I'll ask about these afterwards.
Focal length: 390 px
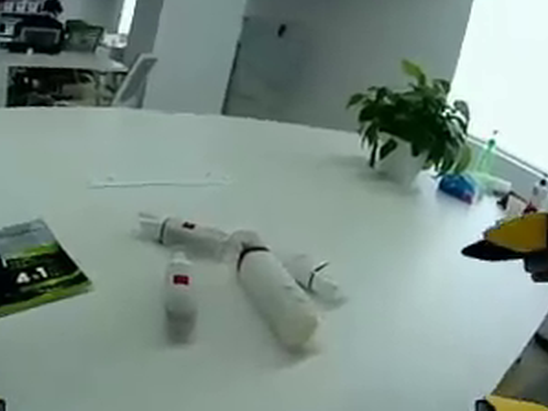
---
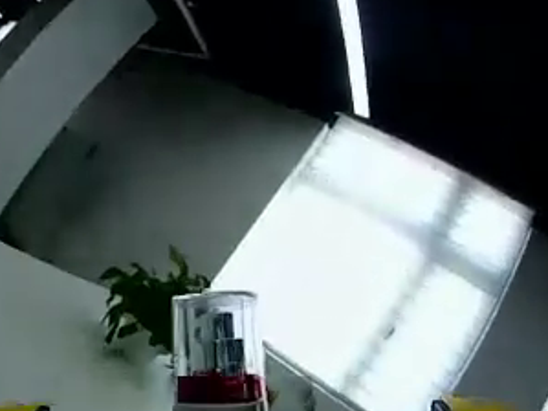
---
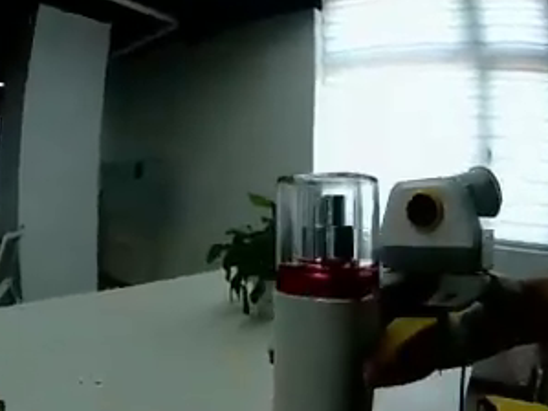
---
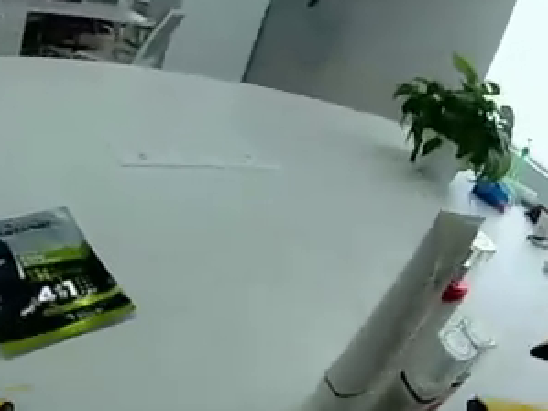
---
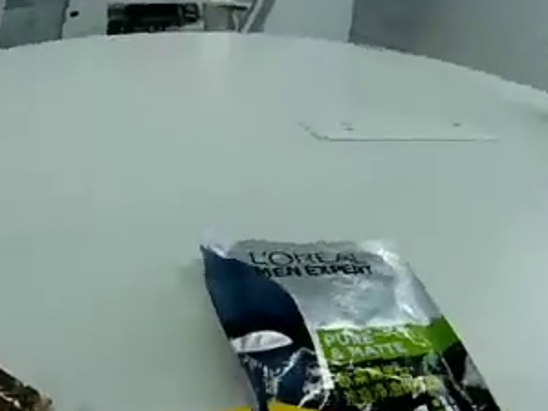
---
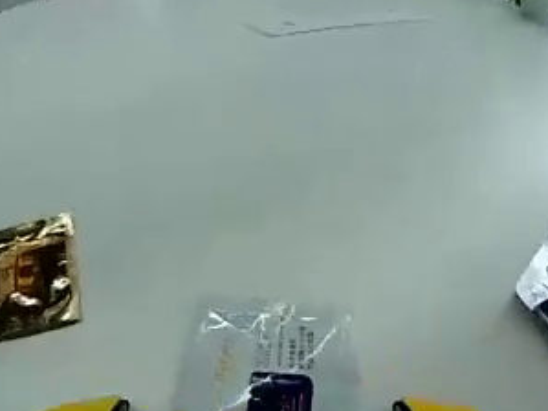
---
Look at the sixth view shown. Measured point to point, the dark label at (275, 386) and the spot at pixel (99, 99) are 247 mm apart.
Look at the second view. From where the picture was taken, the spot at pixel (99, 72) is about 2880 mm away.
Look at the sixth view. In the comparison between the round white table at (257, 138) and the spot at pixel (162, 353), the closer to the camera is the spot at pixel (162, 353).
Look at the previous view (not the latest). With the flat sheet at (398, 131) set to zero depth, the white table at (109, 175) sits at -161 mm.
